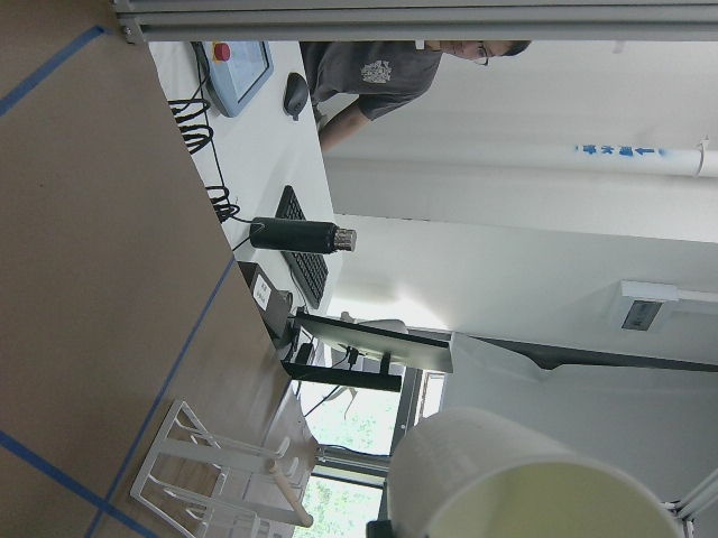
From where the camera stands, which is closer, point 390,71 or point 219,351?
point 219,351

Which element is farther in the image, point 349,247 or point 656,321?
point 656,321

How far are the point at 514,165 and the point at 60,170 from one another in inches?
89.72

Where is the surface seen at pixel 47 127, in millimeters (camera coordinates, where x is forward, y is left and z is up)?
(472, 283, 132)

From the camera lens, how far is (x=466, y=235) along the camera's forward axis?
243.3 cm

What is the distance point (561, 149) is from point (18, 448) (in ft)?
7.795

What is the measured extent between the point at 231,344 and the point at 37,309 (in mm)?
408

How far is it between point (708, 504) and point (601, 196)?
1557 mm

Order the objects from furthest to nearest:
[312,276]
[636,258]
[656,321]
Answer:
[656,321] > [636,258] > [312,276]

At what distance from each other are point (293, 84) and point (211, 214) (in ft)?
1.970

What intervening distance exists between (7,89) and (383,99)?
144.4 centimetres

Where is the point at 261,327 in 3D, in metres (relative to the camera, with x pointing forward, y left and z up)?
(0.989, 0.185, -0.106)

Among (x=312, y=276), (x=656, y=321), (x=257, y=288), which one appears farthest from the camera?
(x=656, y=321)

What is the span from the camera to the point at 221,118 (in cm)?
96.8

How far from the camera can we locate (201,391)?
79.3cm

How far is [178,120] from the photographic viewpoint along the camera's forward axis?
2.498 ft

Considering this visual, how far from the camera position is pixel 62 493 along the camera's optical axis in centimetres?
53.3

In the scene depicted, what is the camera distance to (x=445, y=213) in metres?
2.430

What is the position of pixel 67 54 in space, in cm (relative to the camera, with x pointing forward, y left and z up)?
(48.5, 27.3, 20.4)

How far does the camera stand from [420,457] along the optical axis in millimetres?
241

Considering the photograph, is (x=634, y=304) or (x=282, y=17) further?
(x=634, y=304)

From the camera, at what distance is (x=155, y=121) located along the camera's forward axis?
2.038ft

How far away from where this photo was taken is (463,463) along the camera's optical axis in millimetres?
202
